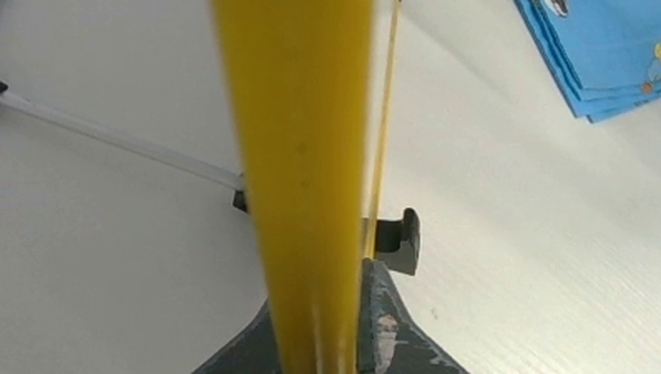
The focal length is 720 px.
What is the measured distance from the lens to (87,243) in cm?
22.3

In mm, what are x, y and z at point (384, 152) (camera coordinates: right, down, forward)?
(24, -15, 316)

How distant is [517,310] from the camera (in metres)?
0.324

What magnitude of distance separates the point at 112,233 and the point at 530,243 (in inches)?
8.15

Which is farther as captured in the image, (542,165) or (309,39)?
(542,165)

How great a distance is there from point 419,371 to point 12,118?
0.596 feet

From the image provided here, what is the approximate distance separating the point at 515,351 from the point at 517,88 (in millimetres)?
152

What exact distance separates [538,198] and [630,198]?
0.089 metres

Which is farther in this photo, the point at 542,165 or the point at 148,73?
the point at 542,165

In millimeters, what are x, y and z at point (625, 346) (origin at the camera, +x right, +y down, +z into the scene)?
(150, 81, 361)

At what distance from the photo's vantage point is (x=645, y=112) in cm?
47.7

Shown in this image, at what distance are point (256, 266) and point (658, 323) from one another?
24.8 centimetres

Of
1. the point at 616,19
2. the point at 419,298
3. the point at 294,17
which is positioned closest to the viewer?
the point at 294,17

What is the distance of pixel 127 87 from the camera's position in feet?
0.829

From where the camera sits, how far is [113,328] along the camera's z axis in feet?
0.712

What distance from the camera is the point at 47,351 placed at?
0.204 m

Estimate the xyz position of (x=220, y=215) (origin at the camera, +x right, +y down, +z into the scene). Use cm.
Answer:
(-3.9, 1.0, 25.5)

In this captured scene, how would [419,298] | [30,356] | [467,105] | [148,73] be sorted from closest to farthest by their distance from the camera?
1. [30,356]
2. [148,73]
3. [419,298]
4. [467,105]

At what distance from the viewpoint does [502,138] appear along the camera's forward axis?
370mm

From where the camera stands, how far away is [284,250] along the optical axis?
65mm

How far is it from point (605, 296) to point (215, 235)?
221 mm

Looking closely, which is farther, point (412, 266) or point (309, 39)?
point (412, 266)

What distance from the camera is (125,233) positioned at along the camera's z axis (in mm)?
231
